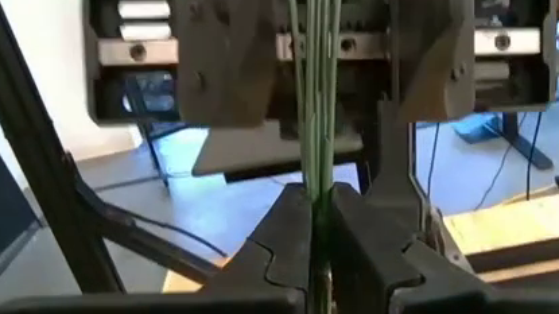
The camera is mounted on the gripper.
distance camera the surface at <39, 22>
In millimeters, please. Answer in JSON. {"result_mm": 2952}
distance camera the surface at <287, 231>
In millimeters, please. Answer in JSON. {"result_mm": 79}
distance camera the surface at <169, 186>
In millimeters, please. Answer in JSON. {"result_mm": 2887}
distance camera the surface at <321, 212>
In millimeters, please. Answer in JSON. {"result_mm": 93}
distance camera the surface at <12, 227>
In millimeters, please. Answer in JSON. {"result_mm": 2646}
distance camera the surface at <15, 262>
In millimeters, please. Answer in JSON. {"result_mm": 2484}
